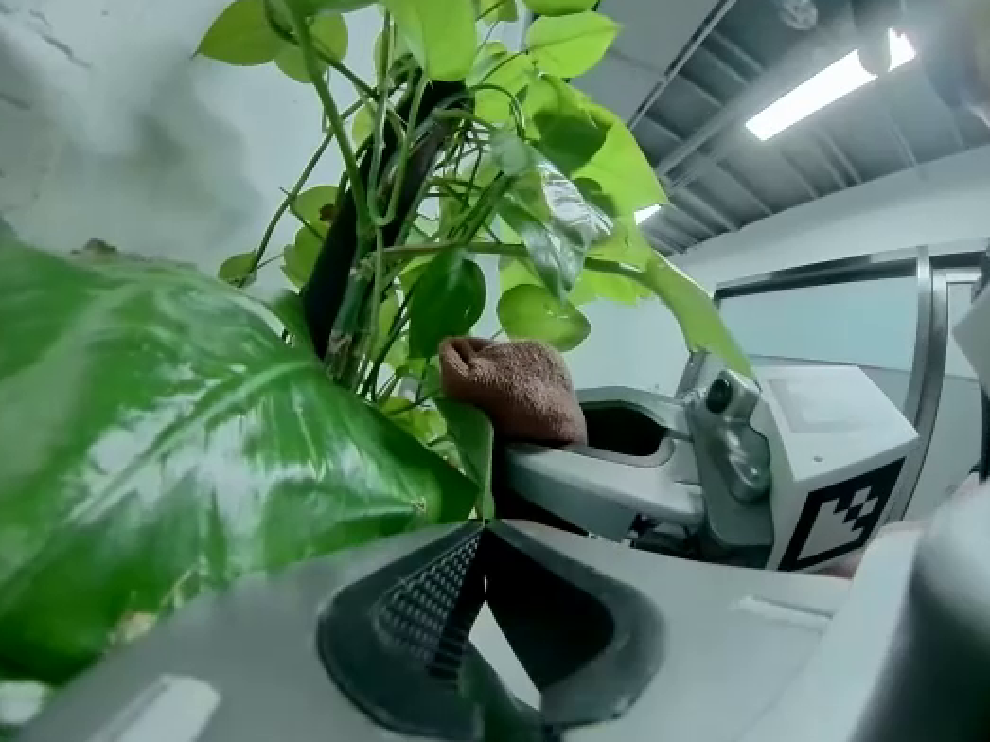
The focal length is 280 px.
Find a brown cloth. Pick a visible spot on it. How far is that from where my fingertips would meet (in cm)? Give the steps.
Where the fingertips would meet: pixel (503, 516), depth ≈ 11.0 cm
Brown cloth: pixel (519, 383), depth ≈ 11.3 cm
Ahead = object depth - fingertip depth = 11.3 - 11.0 = 0.3 cm
Right of the fingertips ≈ 0.6 cm
Down from the fingertips ≈ -5.4 cm
Total distance = sqrt(ahead^2 + right^2 + down^2) = sqrt(0.3^2 + 0.6^2 + (-5.4)^2) = 5.4 cm
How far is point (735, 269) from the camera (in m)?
2.24
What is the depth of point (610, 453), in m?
0.13
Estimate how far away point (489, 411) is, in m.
0.12
